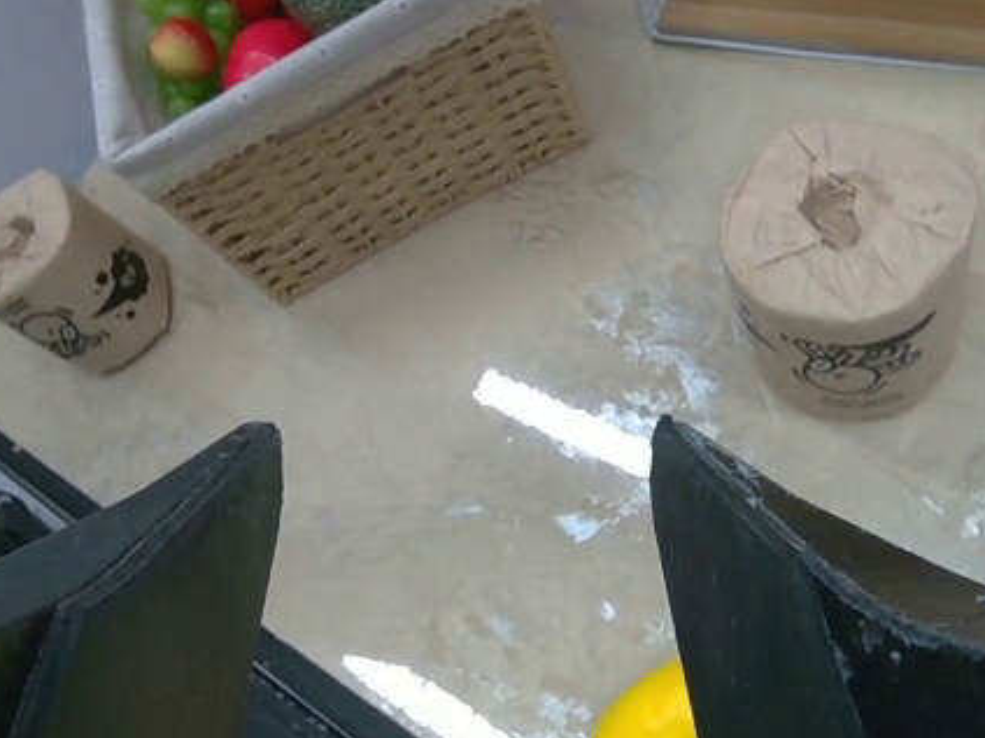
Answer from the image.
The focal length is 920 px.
<question>For the tan paper towel roll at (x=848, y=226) to be kept by the crop, which half of the frame should be trimmed off, right or left? Answer in JSON.</question>
<answer>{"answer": "left"}</answer>
<question>Which half of the frame is the better place to drop a tool that must not touch the tan paper towel roll, right or left? Answer in JSON.</question>
<answer>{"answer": "left"}</answer>
